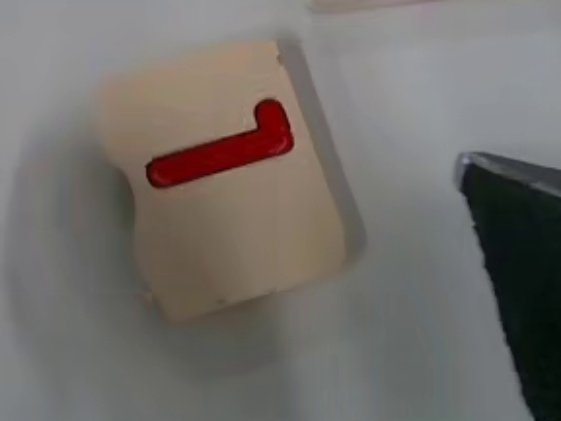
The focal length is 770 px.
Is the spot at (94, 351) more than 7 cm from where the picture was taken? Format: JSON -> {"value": true}
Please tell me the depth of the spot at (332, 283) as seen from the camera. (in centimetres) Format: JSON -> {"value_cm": 10.9}
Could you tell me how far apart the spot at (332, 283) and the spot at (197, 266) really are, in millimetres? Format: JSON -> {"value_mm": 19}
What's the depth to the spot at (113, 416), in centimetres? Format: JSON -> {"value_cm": 10.4}
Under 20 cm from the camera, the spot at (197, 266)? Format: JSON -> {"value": true}
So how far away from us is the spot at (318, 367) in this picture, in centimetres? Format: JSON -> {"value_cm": 10.7}
